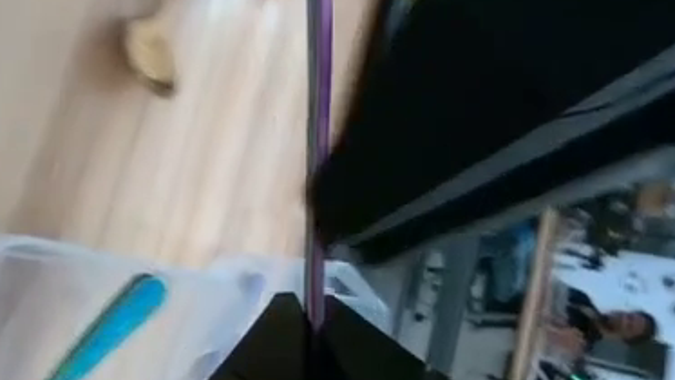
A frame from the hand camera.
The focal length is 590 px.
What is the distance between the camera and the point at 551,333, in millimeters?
Depth: 3068mm.
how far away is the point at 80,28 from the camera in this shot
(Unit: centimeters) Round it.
Roughly 24cm from the viewpoint.
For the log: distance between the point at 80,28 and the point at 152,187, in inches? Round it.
roughly 3in
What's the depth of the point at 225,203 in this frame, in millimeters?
It's about 358mm away.
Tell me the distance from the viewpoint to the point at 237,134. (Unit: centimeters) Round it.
The camera is 36cm from the point at 237,134.
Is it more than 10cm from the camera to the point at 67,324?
yep
